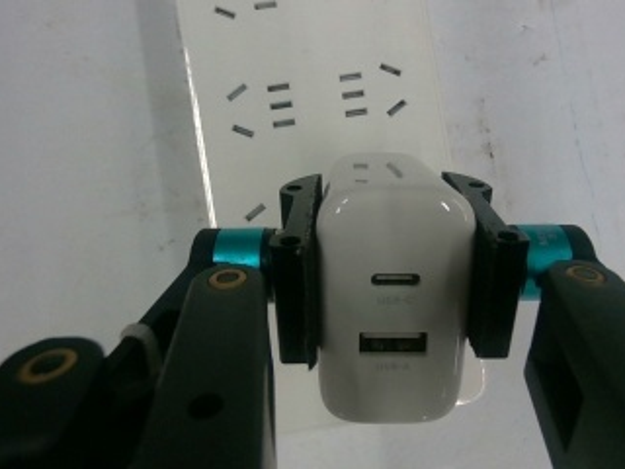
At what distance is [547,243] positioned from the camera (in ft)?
0.28

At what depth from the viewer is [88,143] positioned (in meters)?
0.18

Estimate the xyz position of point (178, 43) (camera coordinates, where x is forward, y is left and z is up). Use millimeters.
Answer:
(181, 55, 79)

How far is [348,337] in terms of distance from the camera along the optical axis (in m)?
0.10

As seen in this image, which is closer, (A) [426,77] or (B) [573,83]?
(A) [426,77]

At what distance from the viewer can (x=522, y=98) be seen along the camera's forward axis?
0.569 ft

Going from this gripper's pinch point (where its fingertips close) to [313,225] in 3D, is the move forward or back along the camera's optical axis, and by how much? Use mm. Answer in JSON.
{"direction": "back", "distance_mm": 18}

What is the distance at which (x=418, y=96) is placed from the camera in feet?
0.48

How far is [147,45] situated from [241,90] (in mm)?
62

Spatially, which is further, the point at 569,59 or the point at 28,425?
the point at 569,59

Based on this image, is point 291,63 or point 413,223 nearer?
point 413,223

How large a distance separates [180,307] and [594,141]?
179 mm

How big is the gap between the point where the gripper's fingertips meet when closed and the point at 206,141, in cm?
7.7

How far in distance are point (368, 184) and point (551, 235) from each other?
0.04m

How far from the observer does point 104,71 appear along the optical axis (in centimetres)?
18.2

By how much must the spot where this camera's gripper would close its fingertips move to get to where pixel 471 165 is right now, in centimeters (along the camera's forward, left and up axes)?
(6.2, -4.9, 3.6)

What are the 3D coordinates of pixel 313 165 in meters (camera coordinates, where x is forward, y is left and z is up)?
(0.147, -0.001, 0.024)

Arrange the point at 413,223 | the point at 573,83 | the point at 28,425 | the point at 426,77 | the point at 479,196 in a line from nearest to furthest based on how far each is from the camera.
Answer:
the point at 28,425 → the point at 413,223 → the point at 479,196 → the point at 426,77 → the point at 573,83

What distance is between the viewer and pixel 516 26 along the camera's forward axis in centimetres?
17.4

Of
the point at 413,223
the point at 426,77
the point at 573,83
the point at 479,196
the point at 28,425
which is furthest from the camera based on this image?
the point at 573,83

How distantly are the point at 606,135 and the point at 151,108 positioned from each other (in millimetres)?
193

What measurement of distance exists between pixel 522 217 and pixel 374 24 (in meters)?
0.10

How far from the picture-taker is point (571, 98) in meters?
0.17

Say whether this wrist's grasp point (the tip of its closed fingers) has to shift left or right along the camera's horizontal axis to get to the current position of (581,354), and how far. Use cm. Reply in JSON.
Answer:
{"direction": "right", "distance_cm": 2.1}

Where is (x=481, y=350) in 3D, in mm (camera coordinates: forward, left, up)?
(89, -37, -25)

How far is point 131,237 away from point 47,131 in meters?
0.06

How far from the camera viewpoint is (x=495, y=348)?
8.8cm
